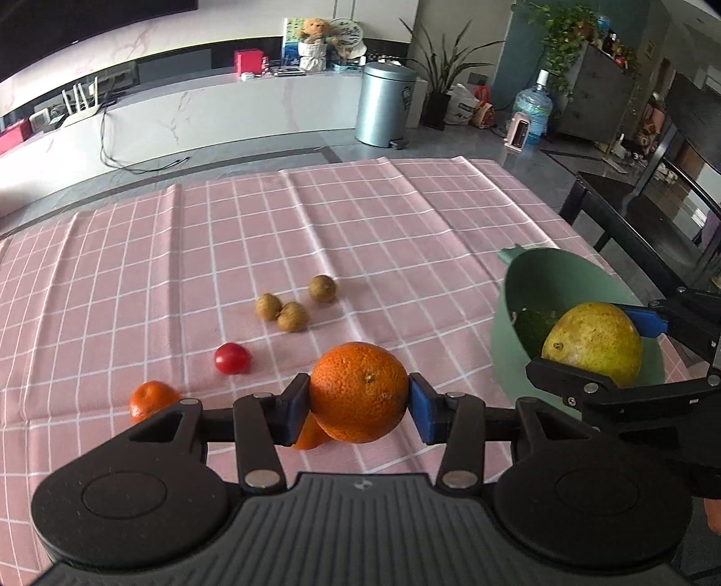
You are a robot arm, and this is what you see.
**Question:** Which is the closer of the two, pixel (369, 217) or pixel (126, 75)?
A. pixel (126, 75) B. pixel (369, 217)
**Answer:** B

**Question:** Where along the depth axis is pixel (605, 391), counting from the camera?
A. 11 centimeters B. 51 centimeters C. 24 centimeters
**Answer:** A

**Question:** Is pixel (442, 23) farther from the camera than pixel (338, 187), or is it the other way around?
A. pixel (338, 187) B. pixel (442, 23)
**Answer:** B

**Question:** How far away from the viewer does pixel (545, 76) sit?
A. 46 centimeters B. 331 centimeters C. 172 centimeters D. 89 centimeters
**Answer:** C

